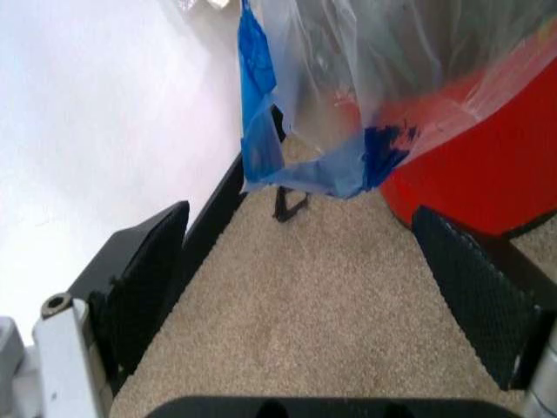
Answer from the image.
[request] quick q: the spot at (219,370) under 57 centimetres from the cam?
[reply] Yes
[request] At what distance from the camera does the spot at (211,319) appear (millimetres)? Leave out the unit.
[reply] 410
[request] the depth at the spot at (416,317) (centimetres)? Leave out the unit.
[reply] 26.7
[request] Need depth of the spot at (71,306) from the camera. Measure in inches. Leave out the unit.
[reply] 2.8
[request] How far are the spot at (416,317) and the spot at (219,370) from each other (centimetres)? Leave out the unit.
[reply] 23.9
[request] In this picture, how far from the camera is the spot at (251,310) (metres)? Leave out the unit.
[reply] 0.377
